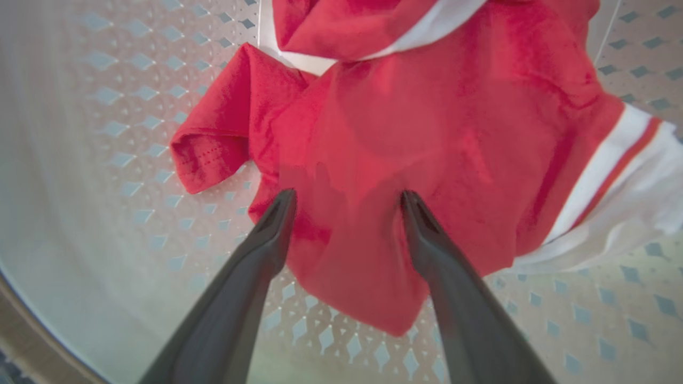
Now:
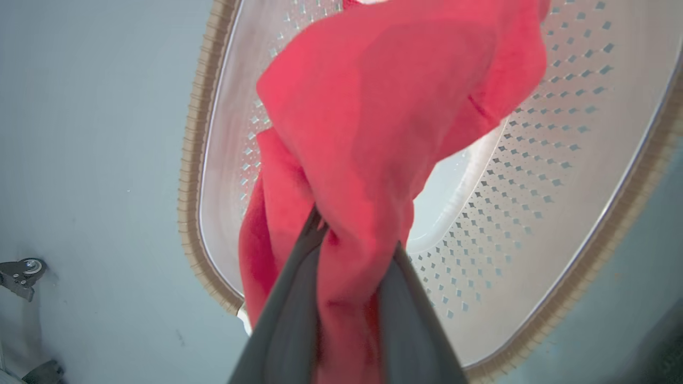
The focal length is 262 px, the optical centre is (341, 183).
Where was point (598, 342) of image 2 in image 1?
out of view
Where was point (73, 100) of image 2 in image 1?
out of view
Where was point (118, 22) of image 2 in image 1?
out of view
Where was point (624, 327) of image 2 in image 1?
out of view
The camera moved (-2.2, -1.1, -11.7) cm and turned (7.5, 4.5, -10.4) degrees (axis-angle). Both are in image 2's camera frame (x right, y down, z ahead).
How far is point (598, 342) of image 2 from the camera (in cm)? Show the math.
Match in image 1: out of view, so can't triangulate
Depth ≈ 30.4 cm
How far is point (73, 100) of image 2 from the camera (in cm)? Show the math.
Match in image 1: out of view, so can't triangulate
Depth ≈ 36.3 cm
